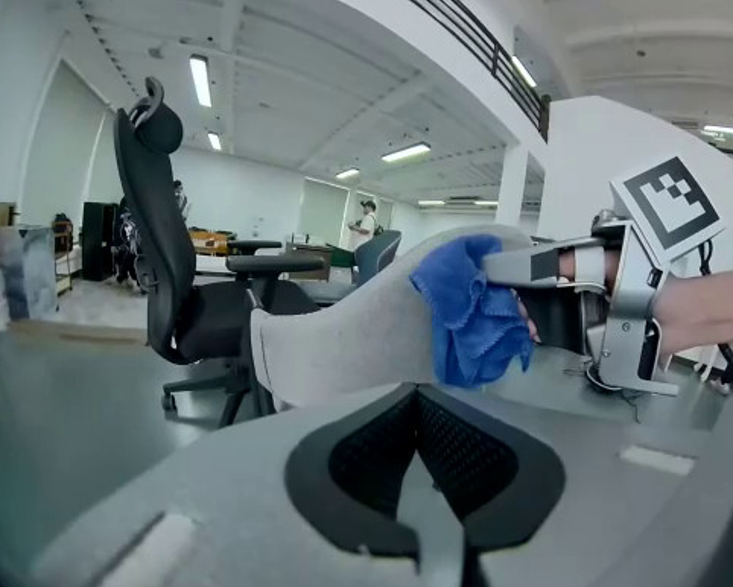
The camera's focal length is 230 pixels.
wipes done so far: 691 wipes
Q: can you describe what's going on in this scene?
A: it's a big white room with long ceiling lights, a black office chair off to the left and a few people in the background. on the right, someone's hand in a metal gripper device is holding a blue fabric against a curved grey surface. the camera's own black gripper tips show at the bottom.
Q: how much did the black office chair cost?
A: can't tell from the photo
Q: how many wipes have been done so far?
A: 691 wipes have been done so far.
Q: From where the camera sits, does the point at (469, 314) lie nearer than pixel (225, 423)?
A: Yes
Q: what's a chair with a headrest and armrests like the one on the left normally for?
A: sitting at a desk
